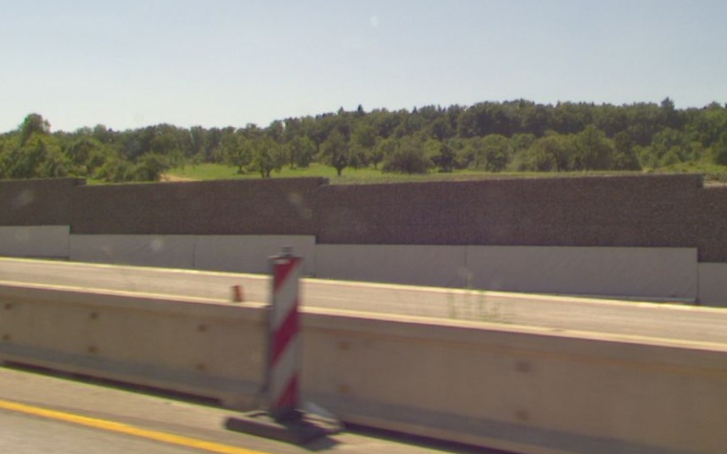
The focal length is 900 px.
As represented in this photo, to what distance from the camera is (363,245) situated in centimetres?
4607

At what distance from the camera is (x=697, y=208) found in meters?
36.5

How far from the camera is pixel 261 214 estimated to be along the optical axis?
5046 cm

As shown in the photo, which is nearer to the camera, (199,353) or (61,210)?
(199,353)

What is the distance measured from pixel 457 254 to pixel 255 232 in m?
13.2

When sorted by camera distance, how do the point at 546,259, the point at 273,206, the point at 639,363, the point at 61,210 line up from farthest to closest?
the point at 61,210
the point at 273,206
the point at 546,259
the point at 639,363

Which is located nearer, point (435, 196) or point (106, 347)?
point (106, 347)

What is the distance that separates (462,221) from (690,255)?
11095 millimetres

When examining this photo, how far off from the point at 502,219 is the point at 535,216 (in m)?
1.73

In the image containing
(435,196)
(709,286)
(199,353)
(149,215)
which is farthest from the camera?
(149,215)

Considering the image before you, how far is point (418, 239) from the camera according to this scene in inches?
1749

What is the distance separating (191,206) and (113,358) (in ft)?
151

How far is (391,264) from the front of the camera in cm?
4510

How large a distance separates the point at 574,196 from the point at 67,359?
33.4 metres

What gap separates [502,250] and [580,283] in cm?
410

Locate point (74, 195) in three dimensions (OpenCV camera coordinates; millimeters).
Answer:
(-18521, -1995, 59710)

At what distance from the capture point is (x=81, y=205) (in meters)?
59.4

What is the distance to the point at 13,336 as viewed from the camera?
373 inches

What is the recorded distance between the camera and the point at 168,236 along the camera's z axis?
54399 millimetres

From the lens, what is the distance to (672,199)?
122 ft

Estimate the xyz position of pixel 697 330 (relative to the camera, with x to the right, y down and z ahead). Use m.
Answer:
(9.47, 2.84, 24.93)

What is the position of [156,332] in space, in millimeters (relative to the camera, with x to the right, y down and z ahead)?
(-1779, 879, 8021)

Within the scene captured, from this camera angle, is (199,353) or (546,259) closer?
(199,353)
